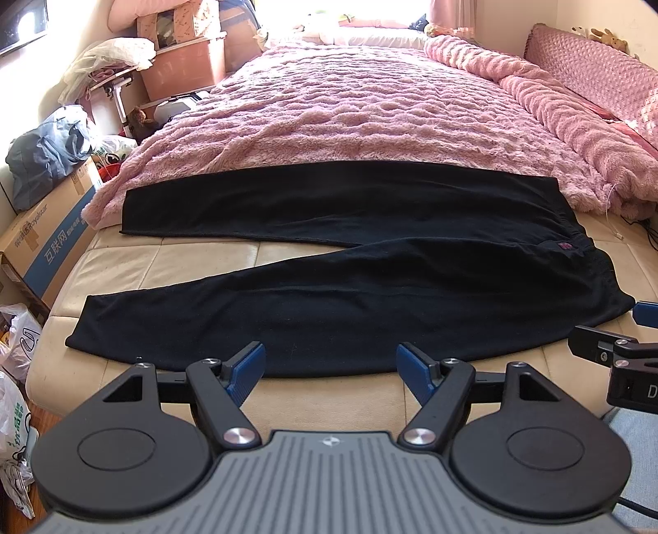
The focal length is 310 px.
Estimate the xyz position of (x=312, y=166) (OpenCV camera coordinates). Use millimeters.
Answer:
(-32, -199, 545)

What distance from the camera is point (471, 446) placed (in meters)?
0.053

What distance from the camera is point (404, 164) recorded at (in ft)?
1.780

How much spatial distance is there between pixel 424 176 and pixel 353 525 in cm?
57.6

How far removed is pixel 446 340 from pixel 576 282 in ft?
0.898

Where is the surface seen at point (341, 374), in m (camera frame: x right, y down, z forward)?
(0.013, 0.112, 0.333)

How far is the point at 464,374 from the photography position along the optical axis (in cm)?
8.8

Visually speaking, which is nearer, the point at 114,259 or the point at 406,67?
the point at 114,259

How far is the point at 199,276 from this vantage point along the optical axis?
44.3 centimetres

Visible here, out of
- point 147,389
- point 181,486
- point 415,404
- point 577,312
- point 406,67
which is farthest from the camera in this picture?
point 406,67

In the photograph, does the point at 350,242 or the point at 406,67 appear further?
the point at 406,67

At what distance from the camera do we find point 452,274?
1.335 ft

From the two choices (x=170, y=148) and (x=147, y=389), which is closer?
(x=147, y=389)

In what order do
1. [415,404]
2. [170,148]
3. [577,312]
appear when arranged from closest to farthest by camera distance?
1. [415,404]
2. [577,312]
3. [170,148]

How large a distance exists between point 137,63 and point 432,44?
176.8cm

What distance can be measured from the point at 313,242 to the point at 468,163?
372 millimetres

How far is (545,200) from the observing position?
0.509 meters

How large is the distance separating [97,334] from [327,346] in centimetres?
34.9

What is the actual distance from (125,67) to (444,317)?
1755 millimetres

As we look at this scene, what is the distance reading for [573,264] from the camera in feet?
1.319

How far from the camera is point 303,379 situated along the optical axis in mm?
333

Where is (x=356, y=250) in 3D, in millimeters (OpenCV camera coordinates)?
(39, -34, 443)

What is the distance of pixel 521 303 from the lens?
14.77 inches
